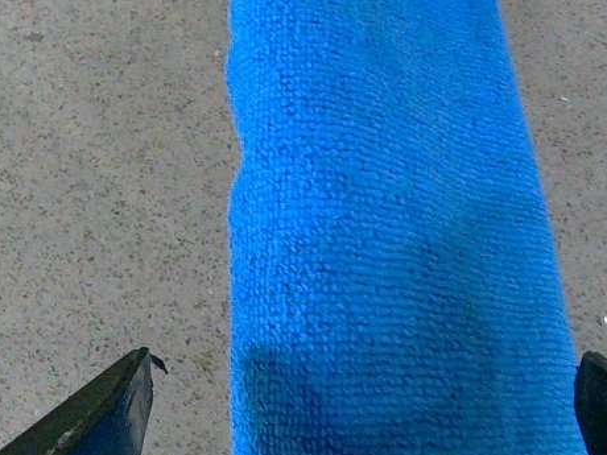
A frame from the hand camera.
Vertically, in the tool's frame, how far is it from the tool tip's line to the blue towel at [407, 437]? down: 0.016 m
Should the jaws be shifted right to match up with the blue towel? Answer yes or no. yes
